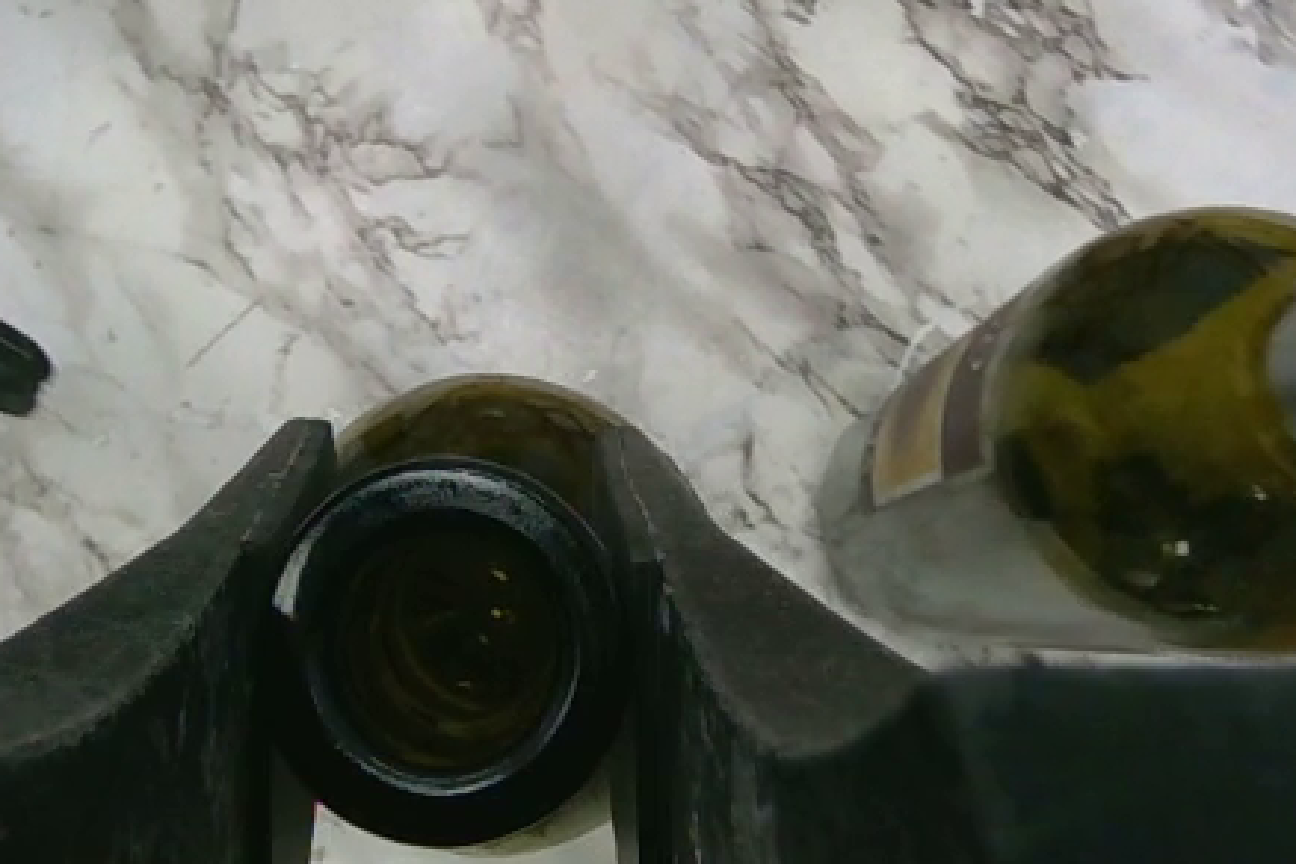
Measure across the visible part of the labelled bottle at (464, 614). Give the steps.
Real span ≈ 2.7 cm
Edge pixels: (282, 618), (617, 611)
Apparent span = sqrt((617 - 282)^2 + (618 - 611)^2) = 335 px
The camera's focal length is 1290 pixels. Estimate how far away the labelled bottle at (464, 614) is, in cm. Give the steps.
Distance from the camera = focal length * real span / apparent span = 1290 * 2.7 / 335 = 10.4 cm
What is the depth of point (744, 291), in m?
0.404
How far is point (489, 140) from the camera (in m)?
0.421
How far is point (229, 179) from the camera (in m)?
0.423
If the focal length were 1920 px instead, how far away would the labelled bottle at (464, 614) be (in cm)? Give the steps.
Distance from the camera = focal length * real span / apparent span = 1920 * 2.7 / 335 = 15.5 cm
